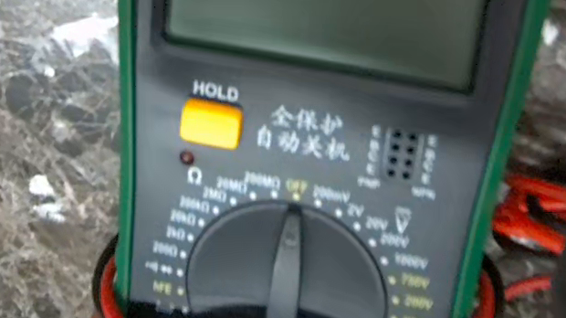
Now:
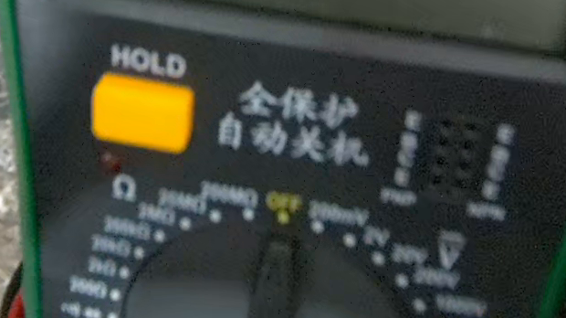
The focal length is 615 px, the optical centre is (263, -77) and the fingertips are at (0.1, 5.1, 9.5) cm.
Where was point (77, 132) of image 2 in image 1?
[167, 137]
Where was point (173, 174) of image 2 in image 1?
[227, 167]
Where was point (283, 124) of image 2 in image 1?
[297, 133]
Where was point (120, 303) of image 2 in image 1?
[185, 261]
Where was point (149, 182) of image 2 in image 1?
[211, 172]
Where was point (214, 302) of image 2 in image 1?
[249, 260]
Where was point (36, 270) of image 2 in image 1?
[130, 236]
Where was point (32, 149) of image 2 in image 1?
[136, 149]
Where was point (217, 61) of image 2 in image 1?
[258, 92]
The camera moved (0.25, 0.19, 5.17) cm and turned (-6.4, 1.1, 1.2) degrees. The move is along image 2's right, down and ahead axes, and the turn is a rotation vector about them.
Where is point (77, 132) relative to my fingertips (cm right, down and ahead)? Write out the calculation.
In image 1: (167, 137)
Lens distortion: small
With the camera's turn undone = (167, 137) rotated by (6.4, -1.1, -1.2) degrees = (162, 65)
Parallax in x = 162 − 77 = 85 px
Pixels from centre = 162 − 263 = -101 px
Depth = (focal length × move right − pixels from centre × move ahead) / parallax = (615 × 0.25 − (-101) × 5.17) / 85 = (153.75 − (-522.17)) / 85 = 675.92 / 85 = 8.0 cm
Right of the camera ≈ -2.4 cm
Down from the camera ≈ 2.5 cm
Offset = (right, down, depth) − fingertips = (-2.4, 2.5, 8.0) − (0.1, 5.1, 9.5) = (-2.5, -2.6, -1.5) cm
Between the fingers? no
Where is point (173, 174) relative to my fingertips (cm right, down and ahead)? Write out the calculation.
In image 1: (227, 167)
Lens distortion: small, but non-square pixels can throw off triangulation
Estimated depth ≈ 8.2 cm
Right of the camera ≈ -1.2 cm
Down from the camera ≈ 3.1 cm
Offset = (right, down, depth) − fingertips = (-1.2, 3.1, 8.2) − (0.1, 5.1, 9.5) = (-1.3, -2.0, -1.3) cm
Between the fingers? no
